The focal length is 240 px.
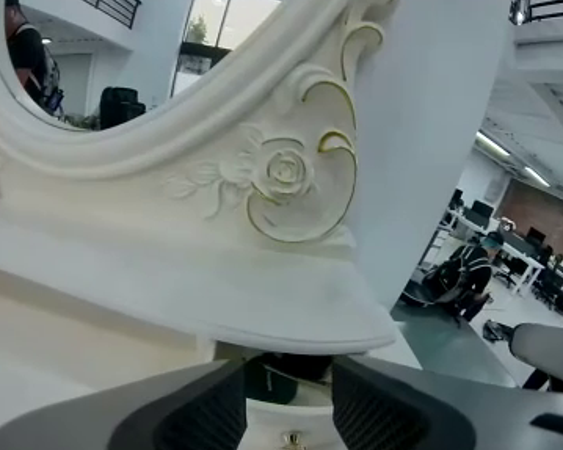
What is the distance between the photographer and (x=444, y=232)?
3254 millimetres

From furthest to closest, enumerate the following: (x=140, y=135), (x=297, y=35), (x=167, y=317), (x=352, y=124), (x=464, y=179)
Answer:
(x=464, y=179)
(x=352, y=124)
(x=140, y=135)
(x=297, y=35)
(x=167, y=317)

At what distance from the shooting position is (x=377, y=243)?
1.098 ft

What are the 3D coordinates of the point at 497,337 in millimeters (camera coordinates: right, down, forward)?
(2173, 1090, 1704)

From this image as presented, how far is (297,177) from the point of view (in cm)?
23.0

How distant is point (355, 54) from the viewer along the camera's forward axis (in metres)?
0.203

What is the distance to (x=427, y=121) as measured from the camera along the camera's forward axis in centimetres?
27.3

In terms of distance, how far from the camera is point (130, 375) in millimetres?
176

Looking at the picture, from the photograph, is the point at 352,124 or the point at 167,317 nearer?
the point at 167,317

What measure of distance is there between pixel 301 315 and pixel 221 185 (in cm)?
15.4

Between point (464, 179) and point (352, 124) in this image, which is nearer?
point (352, 124)

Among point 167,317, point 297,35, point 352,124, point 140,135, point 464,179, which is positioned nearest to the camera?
point 167,317

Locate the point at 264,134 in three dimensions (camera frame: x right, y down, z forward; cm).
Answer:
(-1.7, -8.9, 22.6)

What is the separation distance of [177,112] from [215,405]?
225mm

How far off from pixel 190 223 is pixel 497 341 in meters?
2.850

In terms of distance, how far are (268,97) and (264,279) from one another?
175mm

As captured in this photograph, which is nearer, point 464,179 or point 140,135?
point 140,135

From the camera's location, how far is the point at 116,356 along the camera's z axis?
0.188 meters

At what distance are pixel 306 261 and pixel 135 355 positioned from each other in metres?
0.215

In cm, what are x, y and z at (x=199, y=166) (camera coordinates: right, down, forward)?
(-8.4, -6.0, 23.6)

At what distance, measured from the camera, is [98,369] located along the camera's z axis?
0.552 feet

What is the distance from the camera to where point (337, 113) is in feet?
0.734

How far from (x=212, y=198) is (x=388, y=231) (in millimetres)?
246
